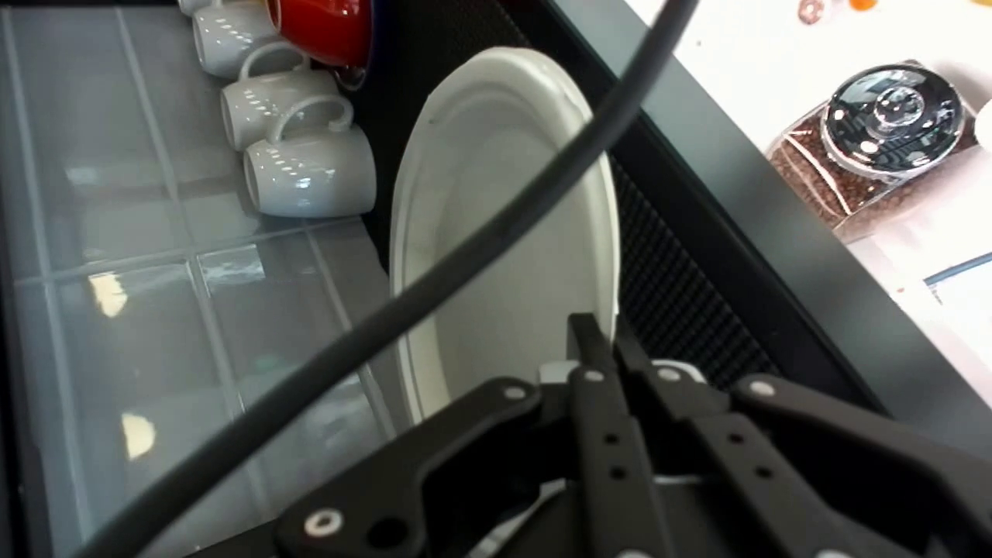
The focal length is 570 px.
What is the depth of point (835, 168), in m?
0.64
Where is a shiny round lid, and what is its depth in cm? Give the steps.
Pixel: (893, 117)
Opposite edges: (891, 176), (895, 64)
Size in pixels = √((895 - 891)² + (176 - 64)²) = 112 px
Physical size ≈ 12.6 cm
Depth = focal length · physical size / size in pixels = 570 · 12.6 / 112 = 64.1 cm
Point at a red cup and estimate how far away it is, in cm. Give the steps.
Pixel: (325, 25)
Opposite edges: (280, 33), (370, 33)
Size in pixels = 370 - 280 = 90 px
Physical size ≈ 6.5 cm
Depth = focal length · physical size / size in pixels = 570 · 6.5 / 90 = 41.2 cm
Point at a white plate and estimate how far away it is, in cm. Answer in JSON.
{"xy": [504, 113], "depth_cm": 21.1}
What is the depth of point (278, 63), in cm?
55.9
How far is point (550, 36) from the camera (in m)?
0.27
